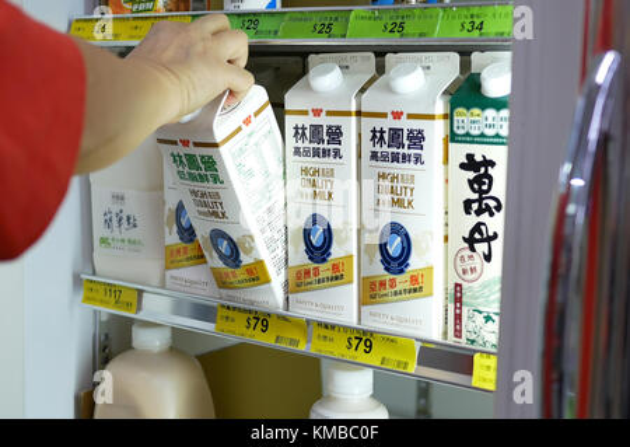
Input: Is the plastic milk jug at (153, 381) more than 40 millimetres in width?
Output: yes
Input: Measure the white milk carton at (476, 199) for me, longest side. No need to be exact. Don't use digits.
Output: two hundred thirty-one millimetres
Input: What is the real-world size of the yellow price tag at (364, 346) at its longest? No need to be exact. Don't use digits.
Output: eighty-nine millimetres
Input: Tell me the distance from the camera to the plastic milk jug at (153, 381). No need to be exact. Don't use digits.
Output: one thousand one hundred ninety-nine millimetres
